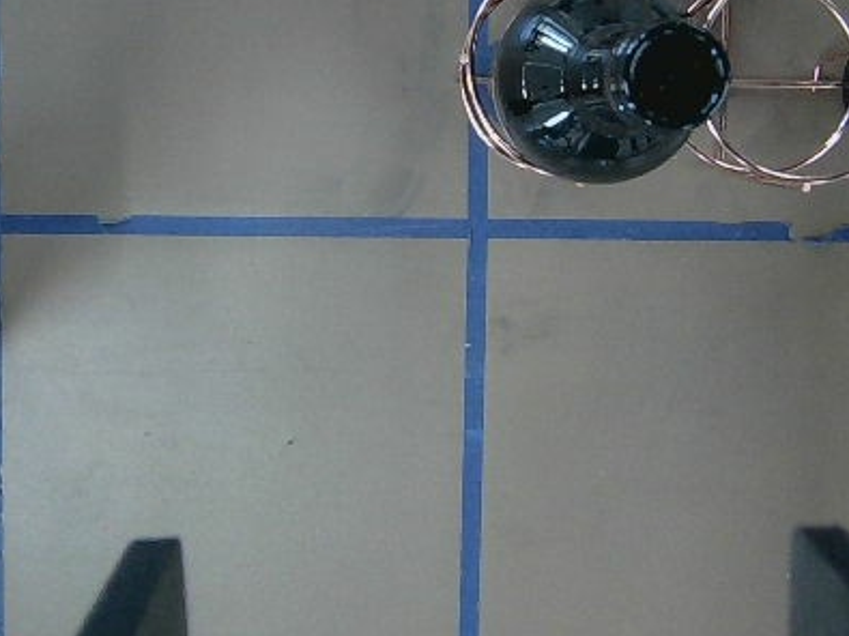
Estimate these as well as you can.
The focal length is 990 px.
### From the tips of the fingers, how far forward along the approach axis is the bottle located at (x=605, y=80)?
10.8 cm

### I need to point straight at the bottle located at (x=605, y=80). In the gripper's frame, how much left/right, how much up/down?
right 4.0 cm / up 7.8 cm

